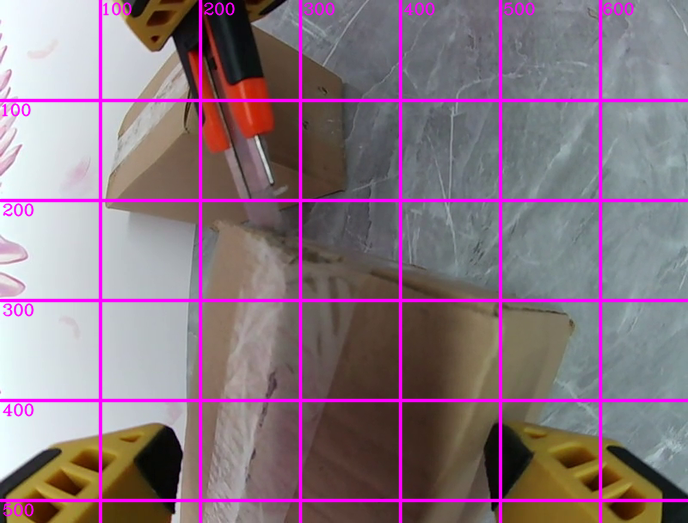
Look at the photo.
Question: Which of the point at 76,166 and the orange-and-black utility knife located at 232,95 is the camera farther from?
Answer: the point at 76,166

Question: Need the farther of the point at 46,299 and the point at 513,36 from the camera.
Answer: the point at 46,299

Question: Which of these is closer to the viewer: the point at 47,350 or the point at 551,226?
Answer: the point at 551,226

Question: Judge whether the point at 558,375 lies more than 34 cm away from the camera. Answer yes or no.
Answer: no

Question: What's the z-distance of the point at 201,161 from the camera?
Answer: 25.5 cm

